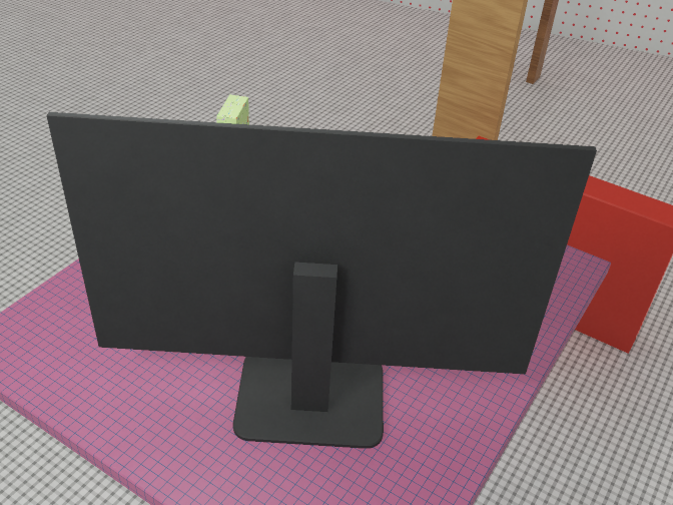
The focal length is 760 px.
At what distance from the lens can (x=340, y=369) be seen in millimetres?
1195

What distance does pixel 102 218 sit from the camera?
0.944 m

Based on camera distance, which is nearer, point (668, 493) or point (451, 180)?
point (451, 180)

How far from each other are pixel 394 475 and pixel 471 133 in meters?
1.863

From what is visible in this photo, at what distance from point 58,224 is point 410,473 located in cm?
195.8

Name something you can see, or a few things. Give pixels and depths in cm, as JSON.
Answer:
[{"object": "monitor", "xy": [316, 256], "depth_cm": 96.9}]

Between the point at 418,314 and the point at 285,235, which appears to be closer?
the point at 285,235

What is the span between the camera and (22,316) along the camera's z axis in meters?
1.263

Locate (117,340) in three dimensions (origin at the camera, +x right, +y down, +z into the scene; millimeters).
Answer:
(-313, 125, 1087)

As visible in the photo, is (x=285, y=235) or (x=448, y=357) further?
(x=448, y=357)

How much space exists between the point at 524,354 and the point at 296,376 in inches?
12.70

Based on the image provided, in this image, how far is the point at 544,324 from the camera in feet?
4.291

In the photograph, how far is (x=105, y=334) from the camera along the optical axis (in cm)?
108.0

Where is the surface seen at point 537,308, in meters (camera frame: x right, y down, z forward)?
(0.267, 0.074, 1.012)

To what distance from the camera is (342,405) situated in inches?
44.95

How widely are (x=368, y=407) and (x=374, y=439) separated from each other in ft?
0.189

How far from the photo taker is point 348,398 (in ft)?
3.781

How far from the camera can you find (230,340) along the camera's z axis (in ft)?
3.534
